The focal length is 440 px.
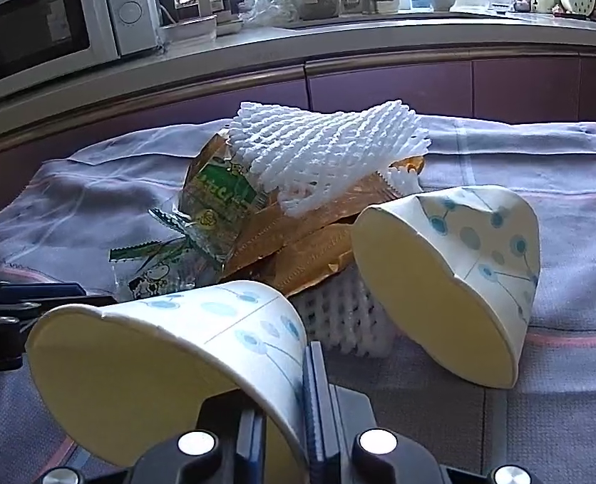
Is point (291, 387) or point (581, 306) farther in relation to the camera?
point (581, 306)

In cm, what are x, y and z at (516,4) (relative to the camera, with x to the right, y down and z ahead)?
(79.8, -86.2, 127.6)

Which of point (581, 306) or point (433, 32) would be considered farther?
point (433, 32)

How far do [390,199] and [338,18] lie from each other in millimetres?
1078

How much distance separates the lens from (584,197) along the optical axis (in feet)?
0.907

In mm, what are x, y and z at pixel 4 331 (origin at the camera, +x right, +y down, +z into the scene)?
(-103, 31, 127)

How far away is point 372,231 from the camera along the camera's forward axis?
0.172 m

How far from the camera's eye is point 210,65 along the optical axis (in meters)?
0.669

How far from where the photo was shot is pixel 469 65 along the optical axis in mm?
761

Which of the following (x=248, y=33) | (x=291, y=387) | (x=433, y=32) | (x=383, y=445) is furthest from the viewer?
(x=248, y=33)

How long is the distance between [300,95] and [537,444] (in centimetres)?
68.3

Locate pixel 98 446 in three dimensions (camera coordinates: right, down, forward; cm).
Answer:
(-6.4, 6.6, 11.9)

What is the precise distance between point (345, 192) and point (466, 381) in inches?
3.87

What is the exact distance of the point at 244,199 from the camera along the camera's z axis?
23.4cm

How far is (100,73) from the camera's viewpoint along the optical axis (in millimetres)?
708

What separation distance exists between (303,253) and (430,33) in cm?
69.0

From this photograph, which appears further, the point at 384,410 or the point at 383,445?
the point at 384,410

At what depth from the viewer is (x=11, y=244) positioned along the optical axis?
12.43 inches

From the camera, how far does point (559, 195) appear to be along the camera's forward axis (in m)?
0.284

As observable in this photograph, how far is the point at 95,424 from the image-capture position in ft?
0.397

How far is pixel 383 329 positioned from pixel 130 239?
19.9 centimetres

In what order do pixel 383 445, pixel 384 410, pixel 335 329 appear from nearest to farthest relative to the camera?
pixel 383 445
pixel 384 410
pixel 335 329

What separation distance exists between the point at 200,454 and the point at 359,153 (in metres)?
0.162
